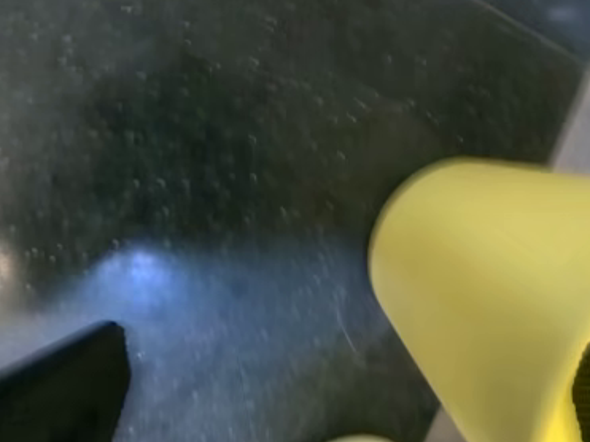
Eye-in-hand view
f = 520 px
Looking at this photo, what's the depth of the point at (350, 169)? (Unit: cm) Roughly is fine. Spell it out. sixteen centimetres
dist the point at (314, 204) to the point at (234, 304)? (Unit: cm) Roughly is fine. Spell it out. four centimetres
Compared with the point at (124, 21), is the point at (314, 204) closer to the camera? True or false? false
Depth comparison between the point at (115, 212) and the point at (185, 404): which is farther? the point at (185, 404)
